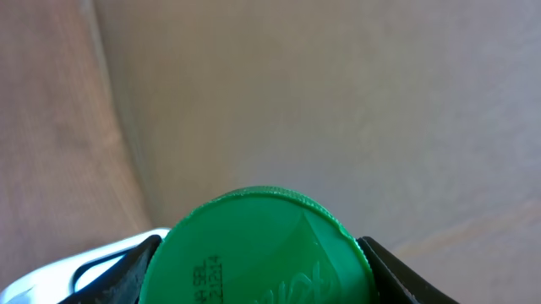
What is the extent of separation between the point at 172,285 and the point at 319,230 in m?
0.04

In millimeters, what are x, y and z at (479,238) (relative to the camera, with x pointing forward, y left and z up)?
(190, -148, -61)

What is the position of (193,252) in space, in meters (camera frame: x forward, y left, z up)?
(0.073, 0.020, -0.027)

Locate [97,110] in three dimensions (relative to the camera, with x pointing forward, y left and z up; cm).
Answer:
(37.5, 23.5, 5.6)

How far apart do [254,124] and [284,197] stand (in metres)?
0.22

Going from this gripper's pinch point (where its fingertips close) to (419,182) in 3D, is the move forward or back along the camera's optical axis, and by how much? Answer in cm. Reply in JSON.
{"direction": "forward", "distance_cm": 11.5}

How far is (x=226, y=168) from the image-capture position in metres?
0.31

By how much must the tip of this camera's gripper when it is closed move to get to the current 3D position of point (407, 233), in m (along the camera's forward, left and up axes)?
(0.118, -0.109, -0.030)

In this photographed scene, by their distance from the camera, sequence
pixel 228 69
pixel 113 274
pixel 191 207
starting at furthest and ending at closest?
pixel 191 207
pixel 228 69
pixel 113 274

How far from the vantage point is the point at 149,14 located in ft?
1.34

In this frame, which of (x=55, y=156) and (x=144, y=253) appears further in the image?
(x=55, y=156)

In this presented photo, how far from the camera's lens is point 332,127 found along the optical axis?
24.7 cm

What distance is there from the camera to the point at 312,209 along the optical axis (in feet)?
0.24

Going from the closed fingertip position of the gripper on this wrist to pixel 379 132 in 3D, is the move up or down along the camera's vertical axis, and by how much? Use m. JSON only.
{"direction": "up", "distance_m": 0.050}

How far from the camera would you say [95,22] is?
1.512 feet

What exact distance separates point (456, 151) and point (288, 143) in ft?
0.45

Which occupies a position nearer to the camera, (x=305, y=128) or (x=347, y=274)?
(x=347, y=274)

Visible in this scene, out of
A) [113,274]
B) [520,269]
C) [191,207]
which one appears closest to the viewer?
[113,274]

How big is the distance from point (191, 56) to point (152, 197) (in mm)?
195

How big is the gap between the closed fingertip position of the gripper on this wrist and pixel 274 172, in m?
0.18

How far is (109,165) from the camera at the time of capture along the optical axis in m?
0.35

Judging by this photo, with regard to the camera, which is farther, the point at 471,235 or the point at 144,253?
the point at 471,235

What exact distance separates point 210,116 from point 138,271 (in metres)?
0.27

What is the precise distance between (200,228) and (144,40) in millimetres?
420

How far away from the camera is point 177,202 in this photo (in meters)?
0.35

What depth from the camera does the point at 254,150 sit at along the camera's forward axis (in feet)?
0.96

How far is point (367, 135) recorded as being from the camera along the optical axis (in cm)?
23.1
